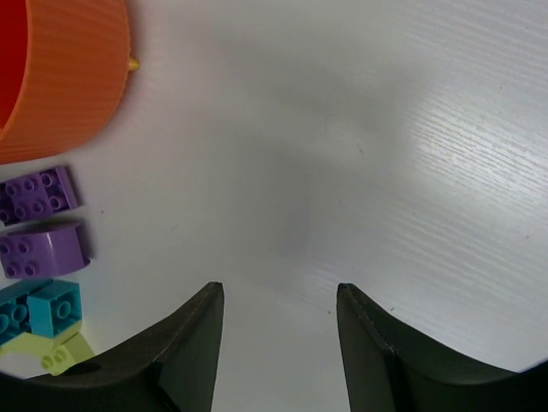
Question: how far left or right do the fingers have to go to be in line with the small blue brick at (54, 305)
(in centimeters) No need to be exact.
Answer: Should be 17 centimeters left.

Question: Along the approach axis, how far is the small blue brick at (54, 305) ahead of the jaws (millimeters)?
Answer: 75 millimeters.

